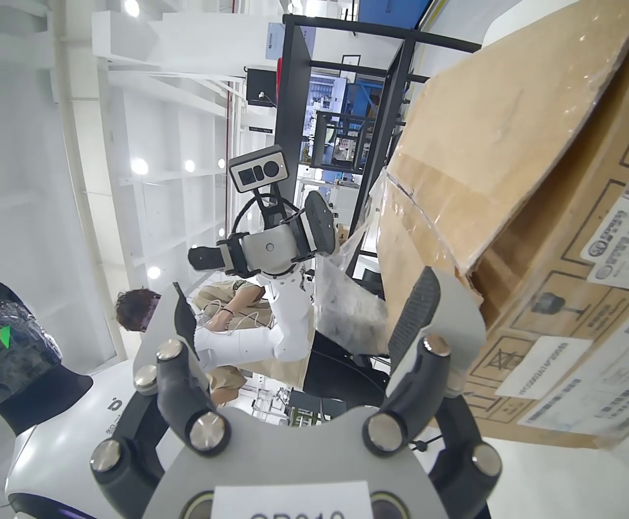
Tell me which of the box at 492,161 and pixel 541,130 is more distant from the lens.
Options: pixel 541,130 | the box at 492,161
the box at 492,161
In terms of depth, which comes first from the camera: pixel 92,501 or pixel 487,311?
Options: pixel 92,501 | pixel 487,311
pixel 487,311
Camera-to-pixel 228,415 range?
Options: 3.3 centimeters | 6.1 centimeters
6.1 centimeters
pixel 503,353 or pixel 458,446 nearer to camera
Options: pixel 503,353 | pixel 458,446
pixel 458,446
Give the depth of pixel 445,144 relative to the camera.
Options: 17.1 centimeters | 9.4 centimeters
17.1 centimeters
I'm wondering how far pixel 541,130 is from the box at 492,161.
2.8 centimeters
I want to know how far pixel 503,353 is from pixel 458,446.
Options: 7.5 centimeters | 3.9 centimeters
7.5 centimeters
